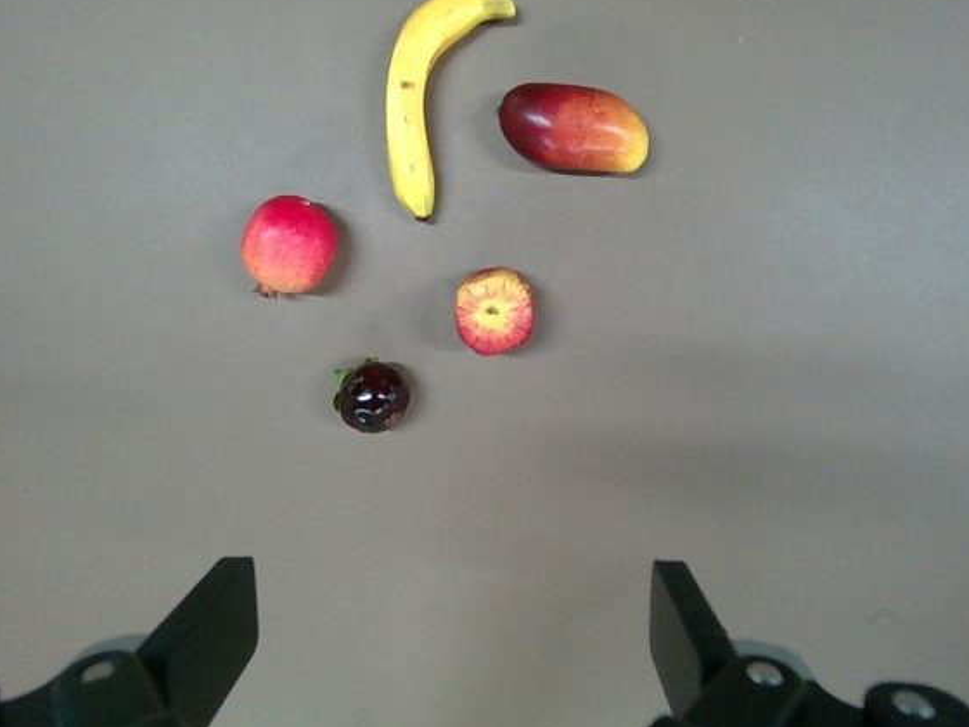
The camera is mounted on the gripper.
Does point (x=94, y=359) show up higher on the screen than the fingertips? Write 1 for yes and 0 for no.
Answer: 1
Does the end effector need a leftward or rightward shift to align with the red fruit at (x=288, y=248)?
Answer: left
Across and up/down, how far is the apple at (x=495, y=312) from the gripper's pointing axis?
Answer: 1.0 cm to the right and 5.3 cm up
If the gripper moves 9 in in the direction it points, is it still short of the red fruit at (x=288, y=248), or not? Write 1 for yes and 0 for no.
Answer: 1
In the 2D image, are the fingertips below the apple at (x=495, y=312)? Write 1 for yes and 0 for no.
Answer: 1
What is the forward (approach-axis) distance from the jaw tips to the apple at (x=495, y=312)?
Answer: roughly 36.9 cm
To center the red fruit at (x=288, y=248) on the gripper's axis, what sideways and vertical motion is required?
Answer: 15.2 cm to the left and 10.3 cm up
